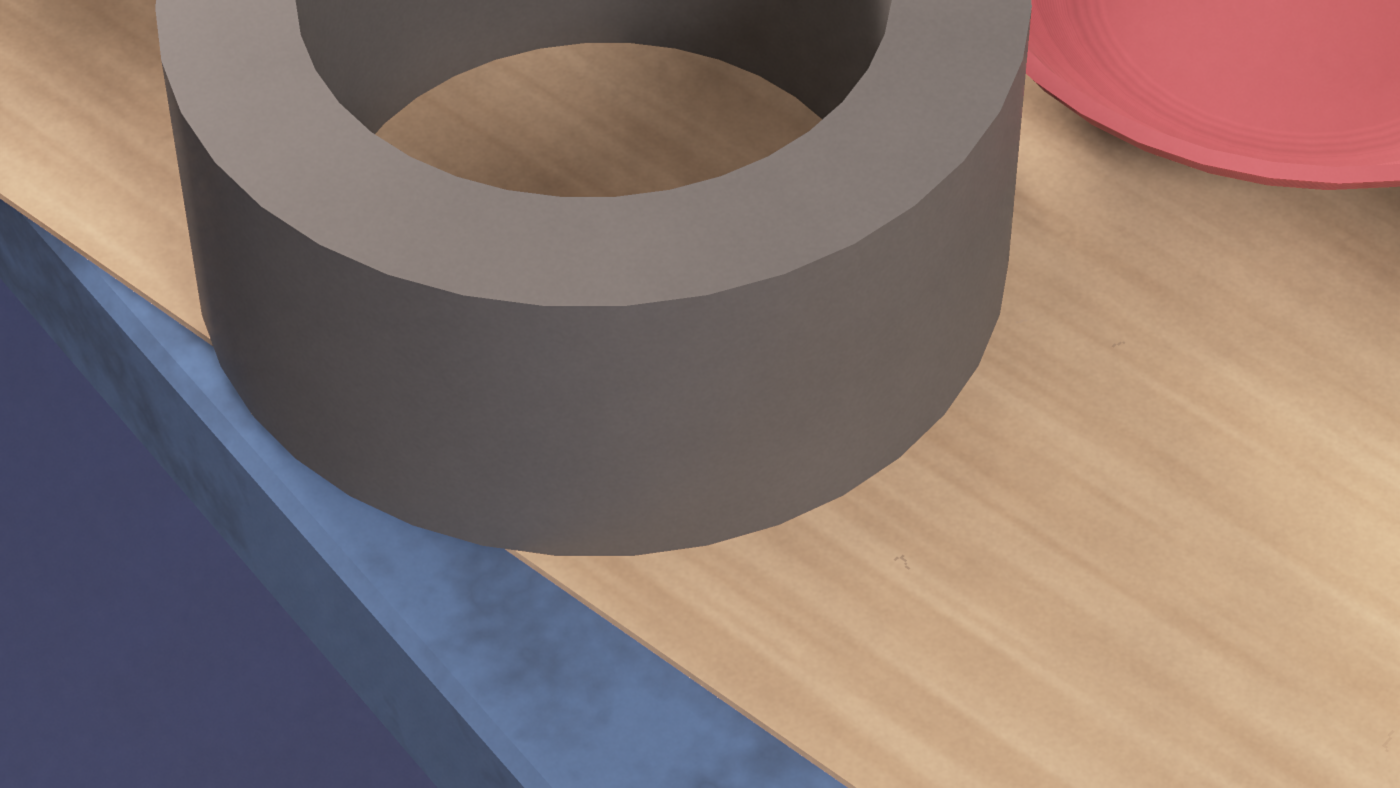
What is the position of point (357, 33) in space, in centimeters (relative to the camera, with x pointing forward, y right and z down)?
(50.4, -4.7, -4.9)

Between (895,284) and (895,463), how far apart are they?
0.036 m

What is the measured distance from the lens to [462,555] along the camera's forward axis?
0.474m

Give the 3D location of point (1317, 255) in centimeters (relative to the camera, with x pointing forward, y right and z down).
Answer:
(50.5, 8.4, -1.9)

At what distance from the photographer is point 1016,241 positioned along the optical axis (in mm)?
507

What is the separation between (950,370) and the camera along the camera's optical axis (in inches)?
18.95

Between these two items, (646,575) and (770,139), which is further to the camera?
(770,139)

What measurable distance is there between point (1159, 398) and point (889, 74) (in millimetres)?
62

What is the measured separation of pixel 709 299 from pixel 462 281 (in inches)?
1.15

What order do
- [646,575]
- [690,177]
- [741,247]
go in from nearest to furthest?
[741,247] < [646,575] < [690,177]

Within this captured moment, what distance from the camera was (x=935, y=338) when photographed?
472 mm

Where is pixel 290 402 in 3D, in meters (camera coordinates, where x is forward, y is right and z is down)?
(0.473, -0.052, 0.001)

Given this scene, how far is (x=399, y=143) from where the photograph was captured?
0.519 meters

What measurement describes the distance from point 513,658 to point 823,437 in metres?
0.048

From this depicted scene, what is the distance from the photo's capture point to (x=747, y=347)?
0.446m

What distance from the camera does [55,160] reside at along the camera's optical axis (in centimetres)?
51.8

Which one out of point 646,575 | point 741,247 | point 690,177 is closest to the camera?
point 741,247

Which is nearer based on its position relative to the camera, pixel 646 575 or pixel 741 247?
pixel 741 247

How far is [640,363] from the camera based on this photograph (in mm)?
444

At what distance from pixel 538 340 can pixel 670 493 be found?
0.034 meters

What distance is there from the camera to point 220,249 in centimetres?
46.6

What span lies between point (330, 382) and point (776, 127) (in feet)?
0.294

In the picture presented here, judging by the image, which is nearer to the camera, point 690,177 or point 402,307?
point 402,307
